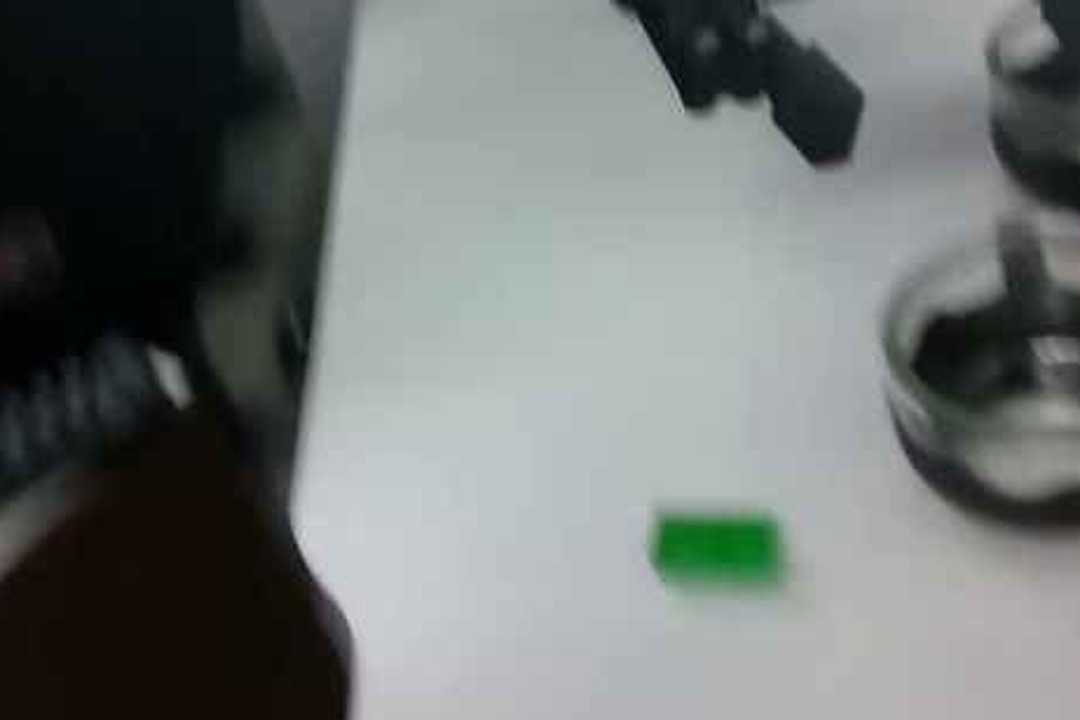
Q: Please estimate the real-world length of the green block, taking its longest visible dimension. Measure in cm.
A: 3.4
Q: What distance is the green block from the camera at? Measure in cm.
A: 37.7
